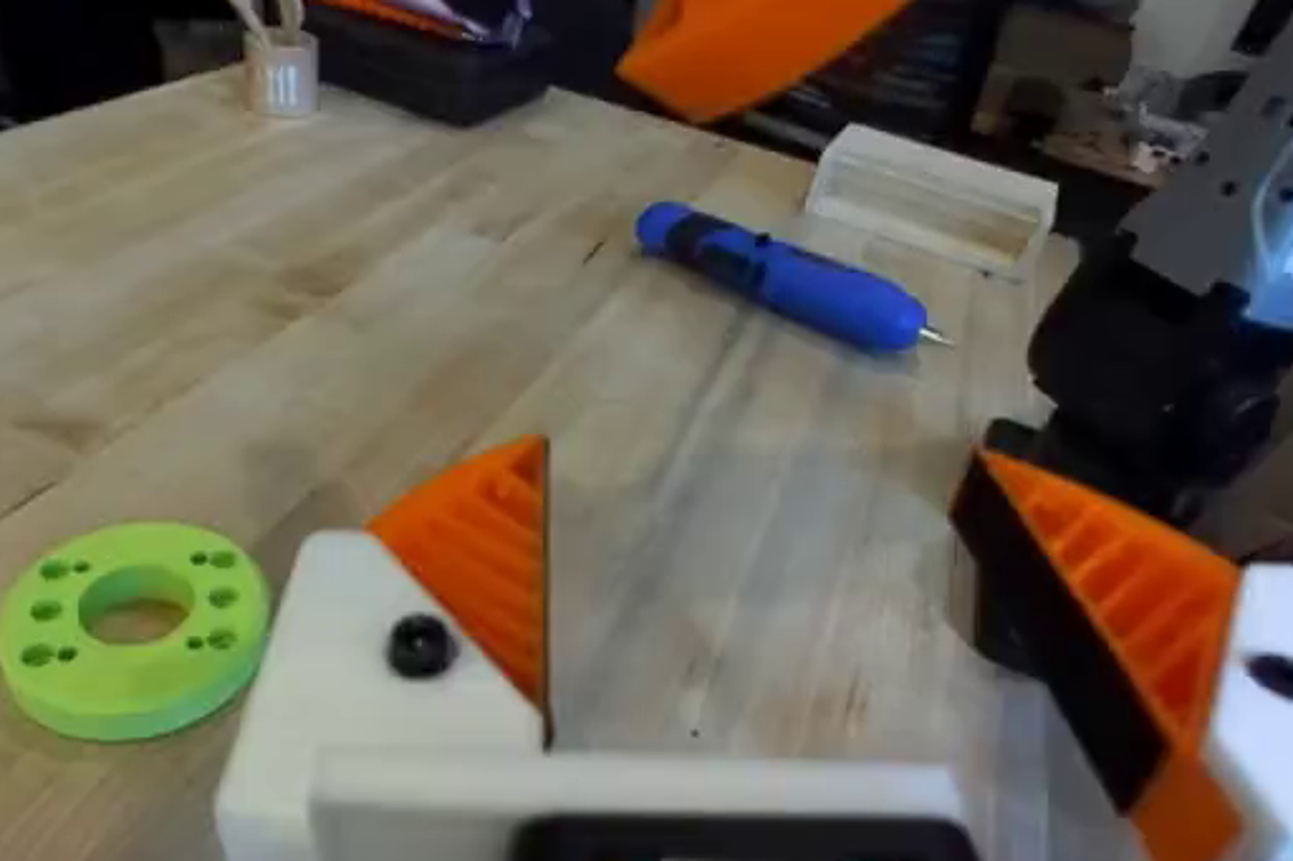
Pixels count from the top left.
Q1. Before I go further, how long is the blue screwdriver near (x=832, y=296)?
A: 0.225 m
B: 0.354 m
A1. A: 0.225 m

Q2. Determine whether the blue screwdriver near (x=832, y=296) is narrower than 0.09 m.
A: Yes
B: No
A2. A: Yes

Q3. What's nearer the camera in this picture, the lime-green round disc near (x=107, y=690) or the blue screwdriver near (x=832, y=296)?
A: the lime-green round disc
B: the blue screwdriver
A3. A: the lime-green round disc

